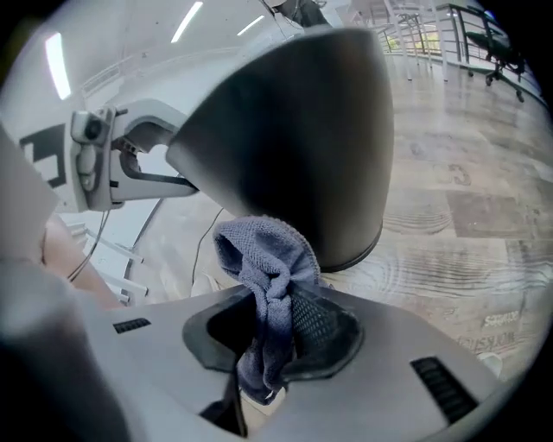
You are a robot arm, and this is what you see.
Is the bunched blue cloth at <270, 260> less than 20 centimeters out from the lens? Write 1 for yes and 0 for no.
1
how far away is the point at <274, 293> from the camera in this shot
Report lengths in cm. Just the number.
8.8
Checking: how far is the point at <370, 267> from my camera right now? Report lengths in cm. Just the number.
17.3
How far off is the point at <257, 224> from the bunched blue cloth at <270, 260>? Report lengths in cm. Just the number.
2.7
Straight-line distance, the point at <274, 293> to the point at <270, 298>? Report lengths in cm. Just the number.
0.5
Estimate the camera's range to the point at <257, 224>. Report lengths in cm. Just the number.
9.2
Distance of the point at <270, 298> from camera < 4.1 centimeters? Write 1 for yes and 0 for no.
0
